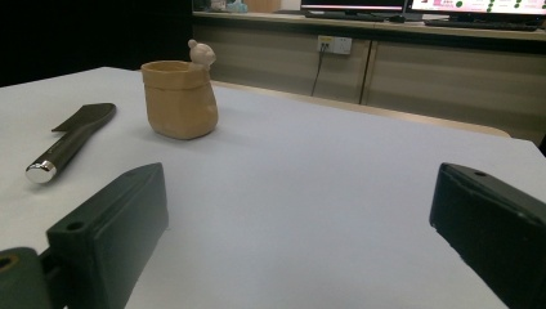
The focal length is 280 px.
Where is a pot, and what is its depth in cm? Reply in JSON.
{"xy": [179, 98], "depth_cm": 30.1}
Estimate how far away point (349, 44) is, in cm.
138.0
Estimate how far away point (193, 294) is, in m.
0.157
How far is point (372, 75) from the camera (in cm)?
144.1
